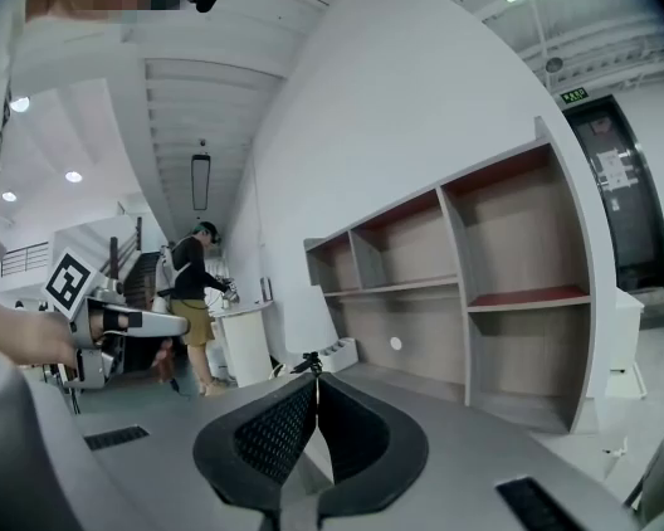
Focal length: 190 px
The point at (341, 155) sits 0.830 m from the camera.
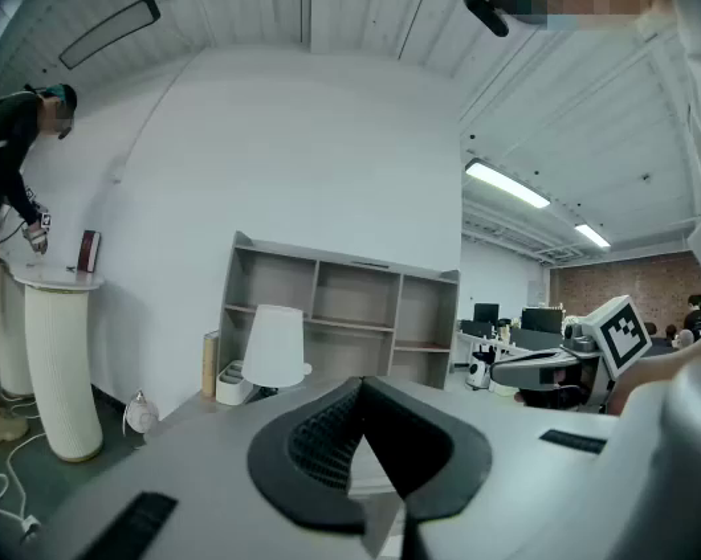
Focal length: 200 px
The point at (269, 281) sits 0.800 m from the camera.
